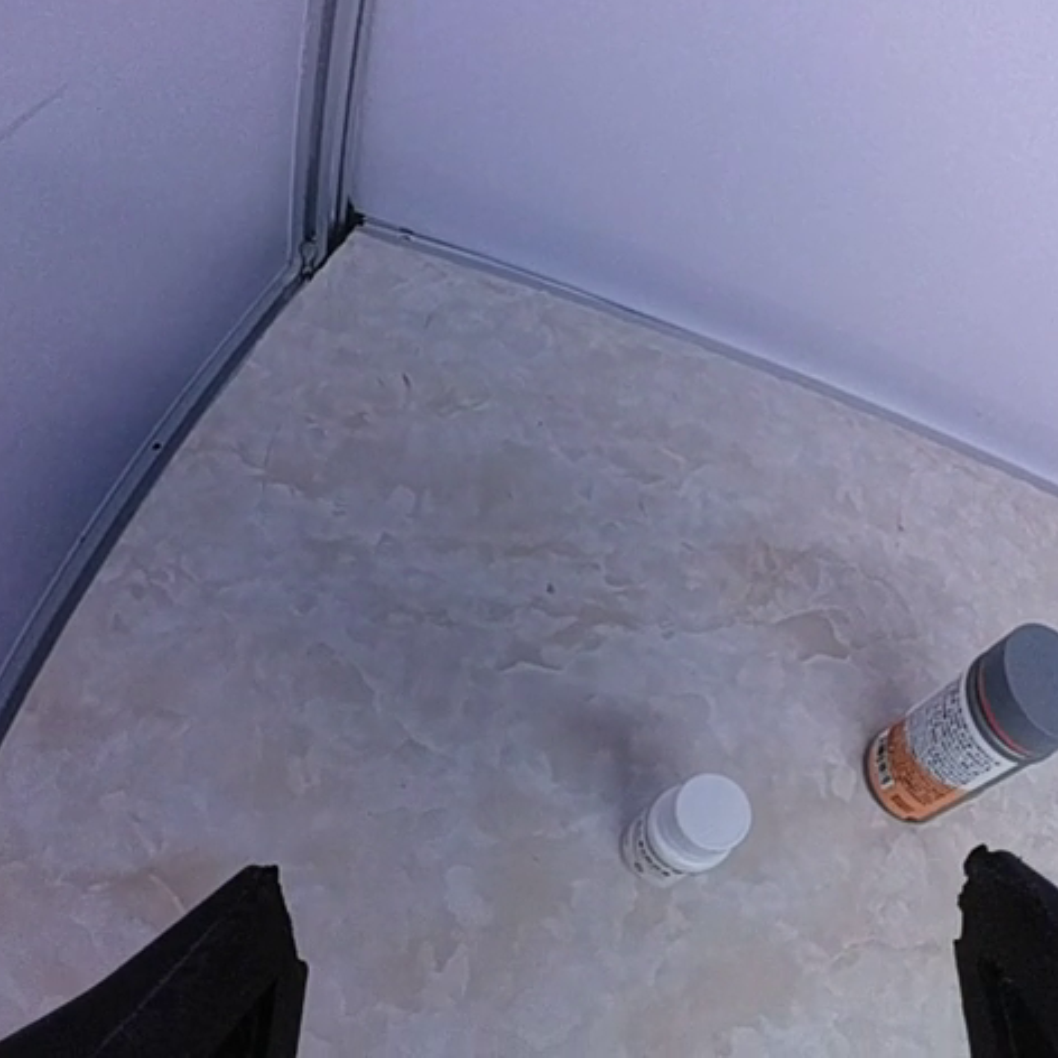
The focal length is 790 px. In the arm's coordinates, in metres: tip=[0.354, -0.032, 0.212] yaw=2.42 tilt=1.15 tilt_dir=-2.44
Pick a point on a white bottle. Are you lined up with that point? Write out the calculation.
White bottle: at (695, 823)
Where the gripper would land if lowered vertically: (457, 1001)
Gap right in the image: about 0.071 m
Gap up in the image: about 0.060 m
Image right, in the arm's axes = (cos(yaw), sin(yaw)) = (cos(2.42), sin(2.42)) = (-0.751, 0.661)
Image up, in the arm's axes = (-sin(yaw), cos(yaw)) = (-0.661, -0.751)
Move = gap right * image right + gap up * image up = 0.071 * (-0.751, 0.661) + 0.060 * (-0.661, -0.751) = (-0.093, 0.002) m
New position = tip + move = (0.354, -0.032) + (-0.093, 0.002) = (0.261, -0.030) m
Distance to move = sqrt((-0.093)^2 + 0.002^2) = 0.093 m
Lined up (within 0.02 m)? 0.093 >= 0.02, so no
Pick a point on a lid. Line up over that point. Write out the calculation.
Lid: at (1034, 678)
Where the gripper would land if lowered vertically: (457, 1001)
Gap right in the image: about 0.196 m
Gap up in the image: about 0.102 m
Image right, in the arm's axes = (cos(yaw), sin(yaw)) = (cos(2.42), sin(2.42)) = (-0.751, 0.661)
Image up, in the arm's axes = (-sin(yaw), cos(yaw)) = (-0.661, -0.751)
Move = gap right * image right + gap up * image up = 0.196 * (-0.751, 0.661) + 0.102 * (-0.661, -0.751) = (-0.215, 0.053) m
New position = tip + move = (0.354, -0.032) + (-0.215, 0.053) = (0.139, 0.021) m
Distance to move = sqrt((-0.215)^2 + 0.053^2) = 0.221 m
Lined up before moving (within 0.02 m)? 0.221 >= 0.02, so no
